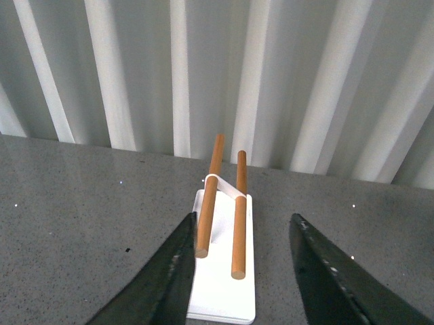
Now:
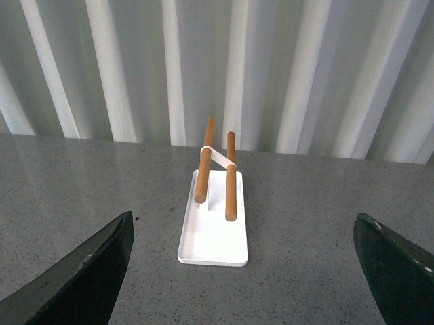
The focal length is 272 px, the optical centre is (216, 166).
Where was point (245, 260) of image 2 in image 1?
[252, 317]
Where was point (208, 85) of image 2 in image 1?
[218, 93]
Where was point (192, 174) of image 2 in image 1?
[196, 195]
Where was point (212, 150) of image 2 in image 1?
[219, 179]
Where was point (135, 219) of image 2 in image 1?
[126, 250]
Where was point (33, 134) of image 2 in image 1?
[24, 135]
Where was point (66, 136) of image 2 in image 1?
[60, 139]
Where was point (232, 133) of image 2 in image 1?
[244, 153]
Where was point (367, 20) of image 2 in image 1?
[411, 26]
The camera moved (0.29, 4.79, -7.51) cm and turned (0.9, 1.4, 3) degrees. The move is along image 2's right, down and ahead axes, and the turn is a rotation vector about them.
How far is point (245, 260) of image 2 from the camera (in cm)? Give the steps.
Same point in image 1: (252, 317)
Lens distortion: small
Corrected for the turn = (252, 317) rotated by (-0.9, -1.4, -3) degrees = (254, 320)
Shift in y = 320 - 260 = 60 px
Pixels from centre = 320 - 166 = 154 px
Depth = (focal length * move down - pixels from centre * move ahead) / shift = (272 * 4.79 - 154 * (-7.51)) / 60 = (1302.88 - (-1156.54)) / 60 = 2459.42 / 60 = 41.0 cm
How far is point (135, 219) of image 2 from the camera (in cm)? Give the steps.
Same point in image 1: (126, 250)
Lens distortion: small
Corrected for the turn = (126, 250) rotated by (-0.9, -1.4, -3) degrees = (123, 260)
Shift in y = 260 - 219 = 41 px
Pixels from centre = 260 - 166 = 94 px
Depth = (focal length * move down - pixels from centre * move ahead) / shift = (272 * 4.79 - 94 * (-7.51)) / 41 = (1302.88 - (-705.94)) / 41 = 2008.82 / 41 = 49.0 cm
